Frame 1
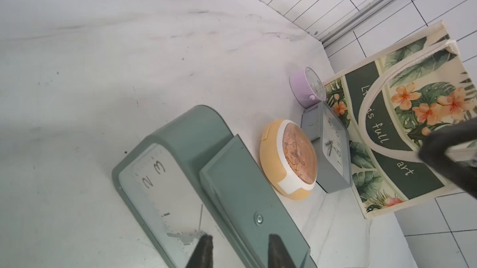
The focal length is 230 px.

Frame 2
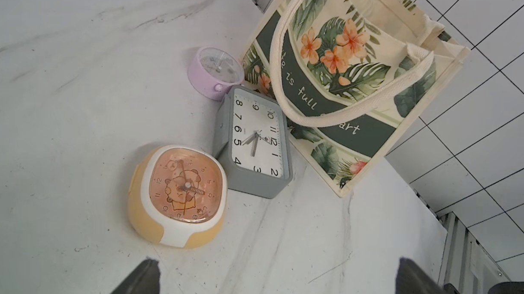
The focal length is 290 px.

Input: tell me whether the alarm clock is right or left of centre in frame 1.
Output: Right.
